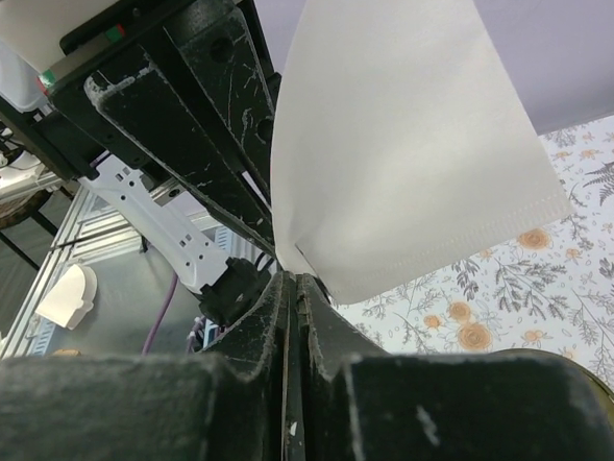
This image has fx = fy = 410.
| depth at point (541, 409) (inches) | 1.2 |
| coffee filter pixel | (403, 139) |
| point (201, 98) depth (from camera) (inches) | 5.3 |
